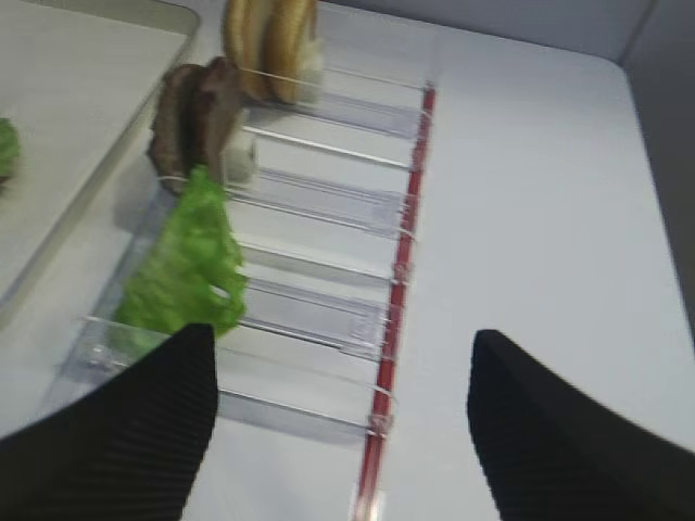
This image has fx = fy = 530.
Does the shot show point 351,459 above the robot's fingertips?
No
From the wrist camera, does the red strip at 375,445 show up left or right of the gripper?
right
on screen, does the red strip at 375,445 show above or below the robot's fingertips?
Below
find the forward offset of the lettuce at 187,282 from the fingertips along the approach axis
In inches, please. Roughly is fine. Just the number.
6
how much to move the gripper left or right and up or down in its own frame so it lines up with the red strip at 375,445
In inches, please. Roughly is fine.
right by 1 and down by 6
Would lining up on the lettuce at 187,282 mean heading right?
No
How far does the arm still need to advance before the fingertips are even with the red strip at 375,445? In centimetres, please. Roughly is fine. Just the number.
13
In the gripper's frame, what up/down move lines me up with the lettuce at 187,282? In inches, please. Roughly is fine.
down by 2
